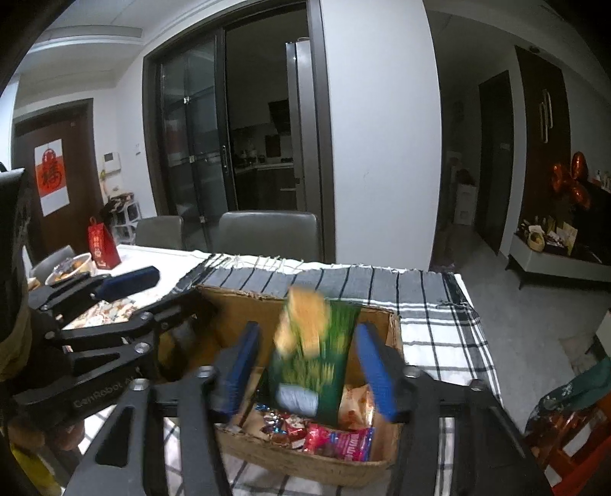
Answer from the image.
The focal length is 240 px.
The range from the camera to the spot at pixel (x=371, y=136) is 106.2 centimeters.
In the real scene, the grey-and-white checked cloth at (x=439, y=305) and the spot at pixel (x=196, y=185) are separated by 182.1 centimeters, point to point.
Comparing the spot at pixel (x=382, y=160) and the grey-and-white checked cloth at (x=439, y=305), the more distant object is the spot at pixel (x=382, y=160).
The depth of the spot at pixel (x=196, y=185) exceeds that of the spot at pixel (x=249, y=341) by 154.0 centimeters.
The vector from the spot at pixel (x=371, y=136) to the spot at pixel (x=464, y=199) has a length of 238.4 centimeters.
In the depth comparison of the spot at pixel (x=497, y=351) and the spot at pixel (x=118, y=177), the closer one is the spot at pixel (x=497, y=351).
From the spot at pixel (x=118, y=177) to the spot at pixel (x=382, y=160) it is 233.7 centimeters.
